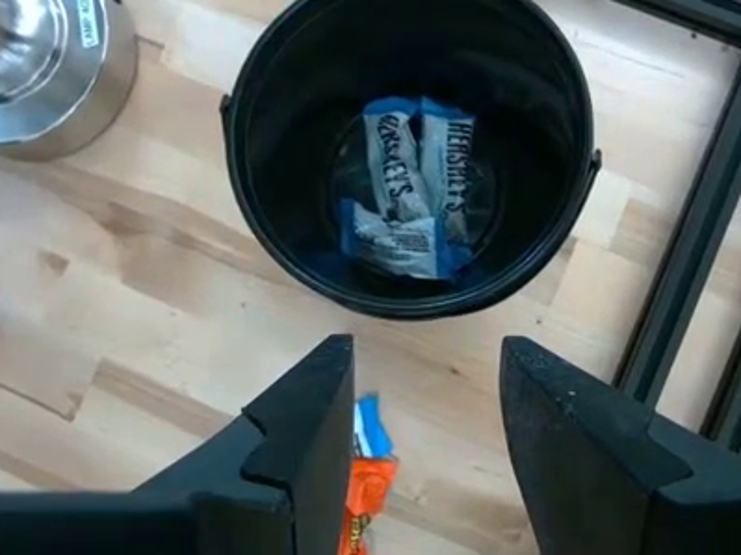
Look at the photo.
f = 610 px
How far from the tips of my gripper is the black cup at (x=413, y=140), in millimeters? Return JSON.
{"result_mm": 250}
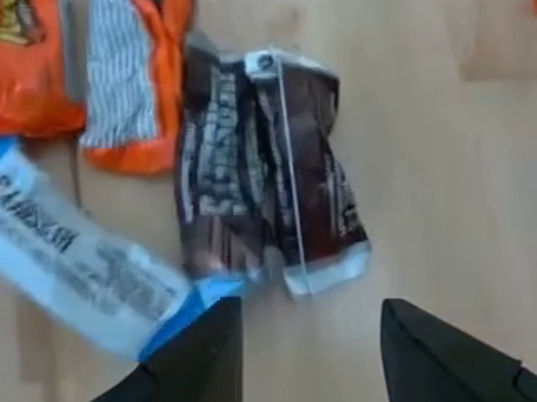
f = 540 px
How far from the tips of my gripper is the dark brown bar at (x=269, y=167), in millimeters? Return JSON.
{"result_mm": 64}
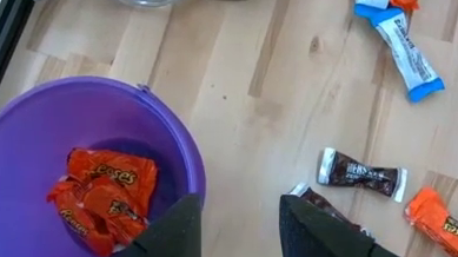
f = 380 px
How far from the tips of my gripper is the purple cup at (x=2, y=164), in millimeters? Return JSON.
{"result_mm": 209}
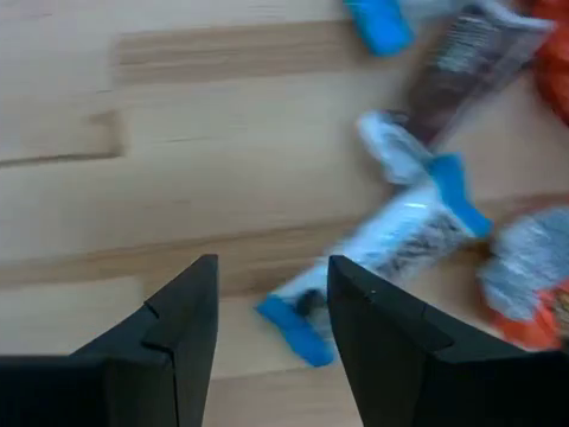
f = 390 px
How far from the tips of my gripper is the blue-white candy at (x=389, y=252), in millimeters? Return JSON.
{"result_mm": 50}
